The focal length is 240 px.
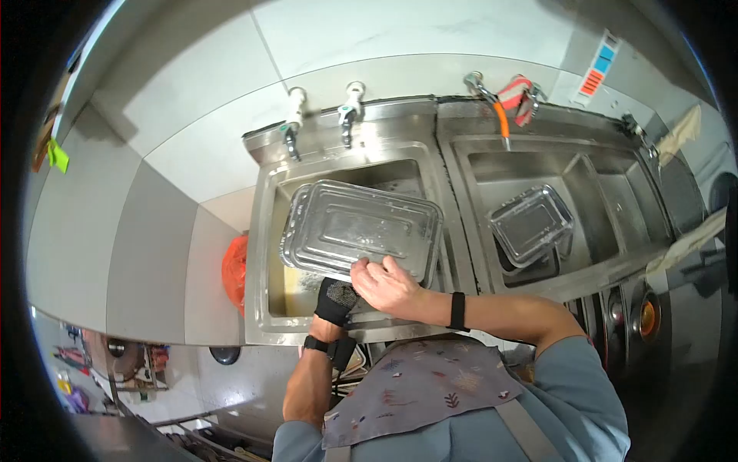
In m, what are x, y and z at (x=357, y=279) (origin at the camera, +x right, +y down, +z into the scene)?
(-0.046, 0.071, 0.404)

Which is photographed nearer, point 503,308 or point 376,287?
point 503,308

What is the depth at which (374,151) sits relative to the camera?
0.70 m

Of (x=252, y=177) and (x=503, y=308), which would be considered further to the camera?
(x=252, y=177)

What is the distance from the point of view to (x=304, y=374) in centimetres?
36.9

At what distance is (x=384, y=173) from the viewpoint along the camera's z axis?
0.71m

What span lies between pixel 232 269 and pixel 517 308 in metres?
1.00

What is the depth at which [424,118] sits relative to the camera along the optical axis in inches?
25.68

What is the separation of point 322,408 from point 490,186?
0.85 metres

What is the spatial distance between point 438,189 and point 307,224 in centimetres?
34.9

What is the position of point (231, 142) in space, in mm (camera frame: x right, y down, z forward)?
(-523, -329, 637)

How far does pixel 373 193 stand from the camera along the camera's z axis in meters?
0.49

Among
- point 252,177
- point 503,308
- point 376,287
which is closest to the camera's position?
point 503,308

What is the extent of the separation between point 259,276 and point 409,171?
0.53 metres

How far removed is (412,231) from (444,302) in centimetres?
15.3

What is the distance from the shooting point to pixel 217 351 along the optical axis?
4.762 feet

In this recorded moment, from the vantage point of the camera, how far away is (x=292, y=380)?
14.39 inches

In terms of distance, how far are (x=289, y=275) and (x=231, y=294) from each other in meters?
0.50

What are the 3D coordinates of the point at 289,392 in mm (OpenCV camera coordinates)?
(-176, 285, 345)

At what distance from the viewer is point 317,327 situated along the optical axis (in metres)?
0.44

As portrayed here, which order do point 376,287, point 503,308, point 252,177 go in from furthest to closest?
1. point 252,177
2. point 376,287
3. point 503,308

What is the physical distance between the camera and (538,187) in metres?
0.68
